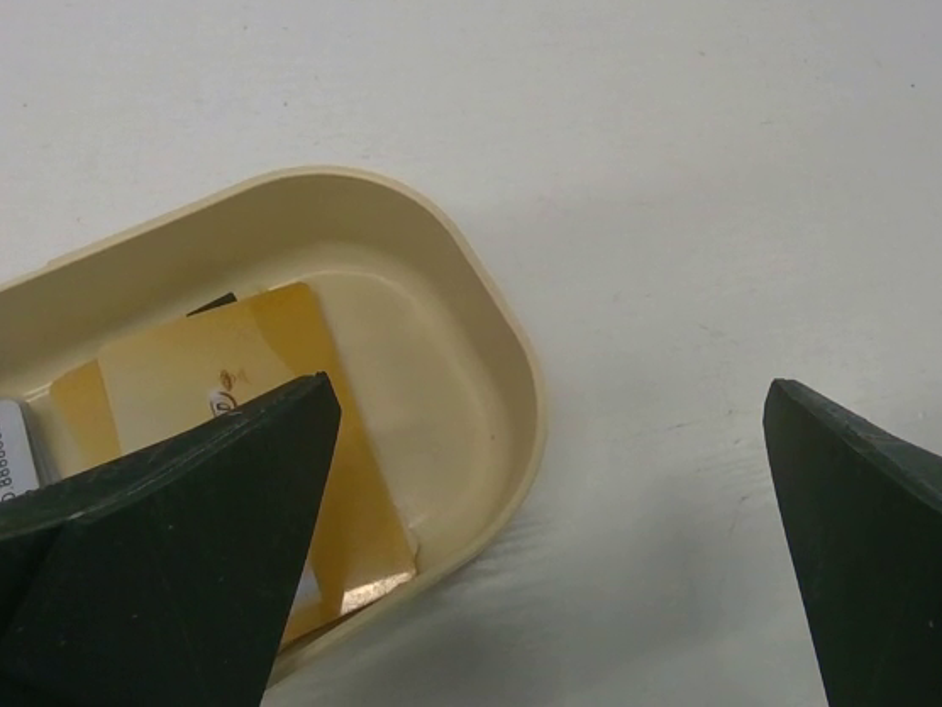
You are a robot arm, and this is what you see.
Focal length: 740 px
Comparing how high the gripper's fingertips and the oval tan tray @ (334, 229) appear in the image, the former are lower.
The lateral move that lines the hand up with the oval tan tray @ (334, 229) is 60 mm to the left.
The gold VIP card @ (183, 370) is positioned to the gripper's left.
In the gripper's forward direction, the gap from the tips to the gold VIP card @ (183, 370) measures 22 mm.
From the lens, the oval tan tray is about 195 mm away.
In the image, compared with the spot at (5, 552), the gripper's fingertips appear higher.
